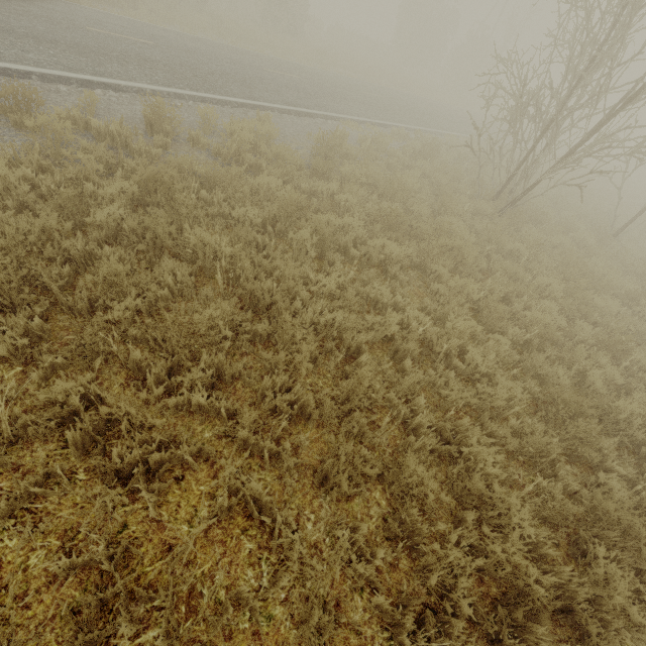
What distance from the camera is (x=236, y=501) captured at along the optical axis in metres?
2.56

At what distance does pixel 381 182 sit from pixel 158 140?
5.03m

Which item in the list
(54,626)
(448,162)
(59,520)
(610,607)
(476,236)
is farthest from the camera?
(448,162)

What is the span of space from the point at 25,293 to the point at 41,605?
8.76 feet

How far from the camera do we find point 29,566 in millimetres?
2117

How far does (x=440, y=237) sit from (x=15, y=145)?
289 inches

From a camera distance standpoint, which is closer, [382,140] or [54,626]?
[54,626]

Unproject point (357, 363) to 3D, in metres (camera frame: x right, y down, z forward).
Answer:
(0.42, 0.50, 3.94)

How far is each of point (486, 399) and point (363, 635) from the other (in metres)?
3.01

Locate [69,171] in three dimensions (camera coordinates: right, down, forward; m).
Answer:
(-3.57, -2.13, 4.54)

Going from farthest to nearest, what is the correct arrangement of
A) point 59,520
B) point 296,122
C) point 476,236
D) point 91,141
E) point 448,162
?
point 448,162 → point 296,122 → point 476,236 → point 91,141 → point 59,520

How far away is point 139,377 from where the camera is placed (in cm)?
321

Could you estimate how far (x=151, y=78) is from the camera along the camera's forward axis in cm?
812

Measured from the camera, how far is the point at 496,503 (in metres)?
3.12

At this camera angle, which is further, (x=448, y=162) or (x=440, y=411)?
(x=448, y=162)

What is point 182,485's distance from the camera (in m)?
2.70

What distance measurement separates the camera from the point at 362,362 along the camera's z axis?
3609 mm

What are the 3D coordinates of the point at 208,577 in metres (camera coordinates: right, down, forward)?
(-0.80, 1.79, 2.26)

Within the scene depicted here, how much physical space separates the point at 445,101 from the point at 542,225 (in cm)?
2366

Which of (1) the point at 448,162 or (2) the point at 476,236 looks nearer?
(2) the point at 476,236

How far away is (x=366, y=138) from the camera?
10625 millimetres

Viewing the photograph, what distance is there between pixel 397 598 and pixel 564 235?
10.7 m
